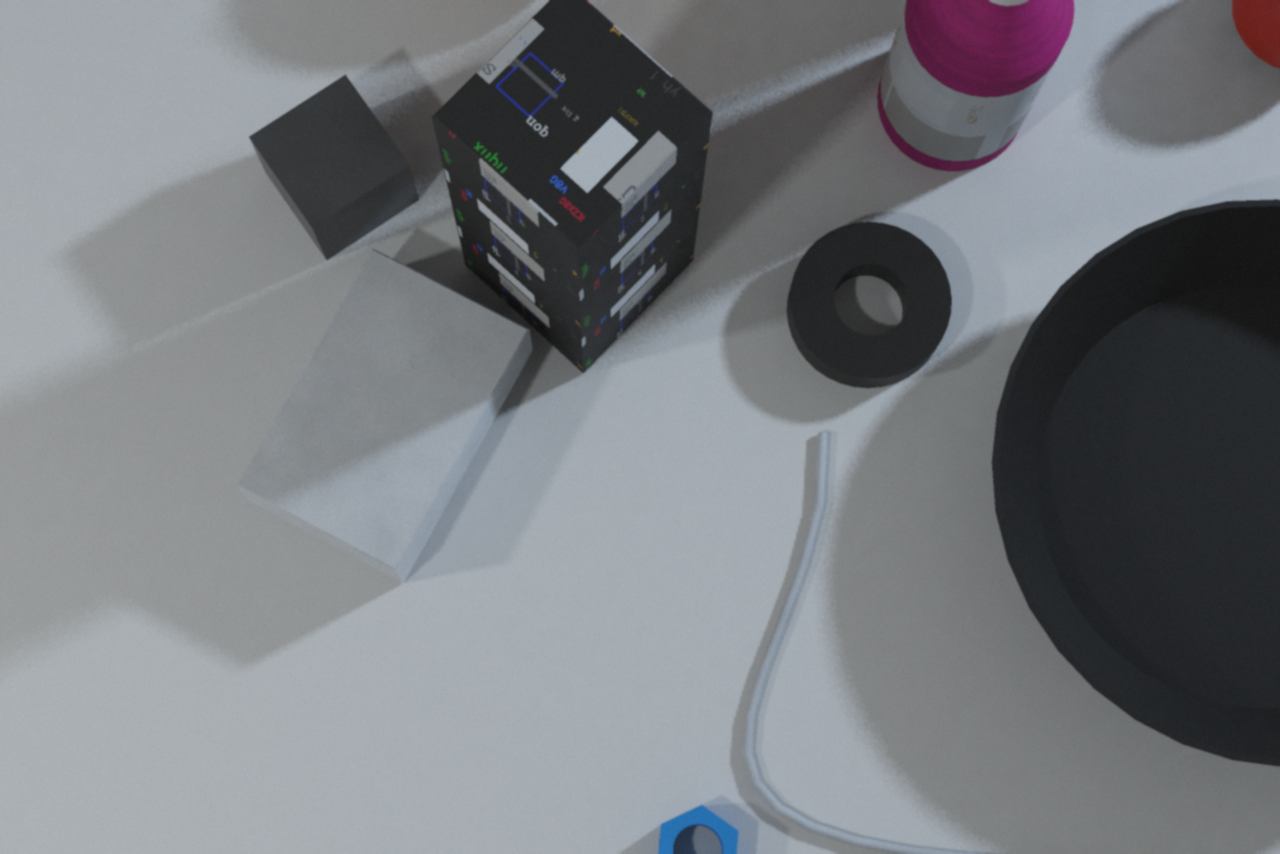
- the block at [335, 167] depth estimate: 0.948 m.
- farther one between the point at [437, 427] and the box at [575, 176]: The point at [437, 427].
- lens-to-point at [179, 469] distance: 0.971 m.
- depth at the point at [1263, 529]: 0.967 m.
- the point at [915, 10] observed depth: 0.897 m.
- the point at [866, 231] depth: 0.977 m.
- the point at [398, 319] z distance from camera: 0.945 m.
